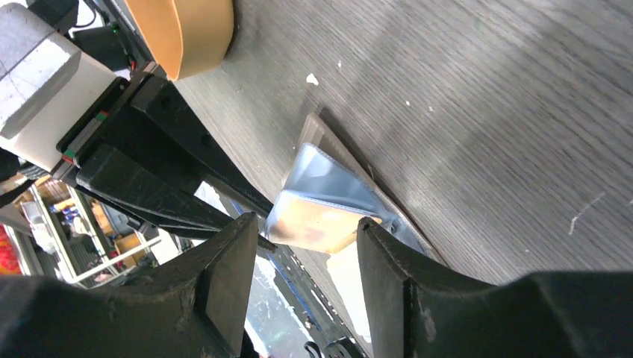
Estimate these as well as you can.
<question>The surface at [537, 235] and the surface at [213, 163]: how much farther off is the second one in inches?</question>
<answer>2.9</answer>
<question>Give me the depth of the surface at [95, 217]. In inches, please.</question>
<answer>140.4</answer>
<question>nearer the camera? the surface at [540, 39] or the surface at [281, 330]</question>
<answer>surface at [540, 39]</answer>
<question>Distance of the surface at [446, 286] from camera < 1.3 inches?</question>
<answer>no</answer>
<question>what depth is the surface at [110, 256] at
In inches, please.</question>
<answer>135.5</answer>
